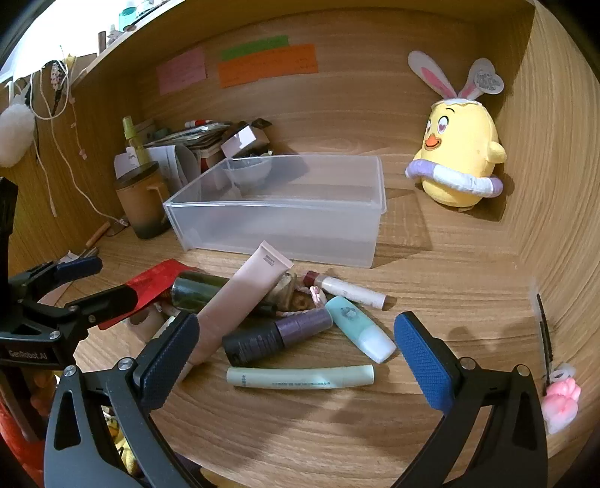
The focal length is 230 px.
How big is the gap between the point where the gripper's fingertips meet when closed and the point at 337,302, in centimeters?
7.4

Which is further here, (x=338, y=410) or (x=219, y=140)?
(x=219, y=140)

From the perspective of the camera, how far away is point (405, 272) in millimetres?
226

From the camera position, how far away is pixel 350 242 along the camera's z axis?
0.730ft

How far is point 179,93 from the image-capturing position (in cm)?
40.5

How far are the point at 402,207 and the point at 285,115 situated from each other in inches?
11.26

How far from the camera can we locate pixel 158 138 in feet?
1.469

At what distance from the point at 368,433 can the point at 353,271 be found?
0.160 metres

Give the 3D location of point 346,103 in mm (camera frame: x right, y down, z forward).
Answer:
(94, -271, 365)

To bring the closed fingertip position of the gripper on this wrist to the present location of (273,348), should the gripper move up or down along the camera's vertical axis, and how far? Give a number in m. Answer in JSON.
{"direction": "down", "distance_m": 0.038}

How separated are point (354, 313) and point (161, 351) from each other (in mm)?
149

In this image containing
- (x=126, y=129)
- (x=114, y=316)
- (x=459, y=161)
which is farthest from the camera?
(x=126, y=129)

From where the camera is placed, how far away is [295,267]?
25.5 centimetres

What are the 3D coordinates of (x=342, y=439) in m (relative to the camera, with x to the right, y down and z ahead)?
(0.031, 0.127, 0.114)

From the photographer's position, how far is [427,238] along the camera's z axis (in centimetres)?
26.3

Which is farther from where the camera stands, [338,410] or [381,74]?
[381,74]

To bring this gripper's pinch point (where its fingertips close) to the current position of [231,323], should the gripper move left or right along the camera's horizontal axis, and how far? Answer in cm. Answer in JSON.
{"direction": "left", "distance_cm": 5.2}

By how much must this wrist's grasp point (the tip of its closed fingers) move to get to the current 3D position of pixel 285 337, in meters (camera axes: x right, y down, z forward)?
(-0.009, 0.030, 0.037)

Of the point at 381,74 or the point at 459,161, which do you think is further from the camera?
the point at 381,74

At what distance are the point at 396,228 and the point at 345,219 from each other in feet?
0.397

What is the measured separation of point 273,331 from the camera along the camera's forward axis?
0.543ft

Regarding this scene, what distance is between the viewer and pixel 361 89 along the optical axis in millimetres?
339

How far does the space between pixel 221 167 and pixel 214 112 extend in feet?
0.628

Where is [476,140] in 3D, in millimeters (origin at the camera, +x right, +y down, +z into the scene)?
(240, -144, 211)

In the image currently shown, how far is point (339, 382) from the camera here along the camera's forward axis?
13.8 centimetres

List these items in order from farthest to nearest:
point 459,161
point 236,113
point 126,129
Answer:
point 236,113
point 126,129
point 459,161

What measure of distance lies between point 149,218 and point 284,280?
10.39 inches
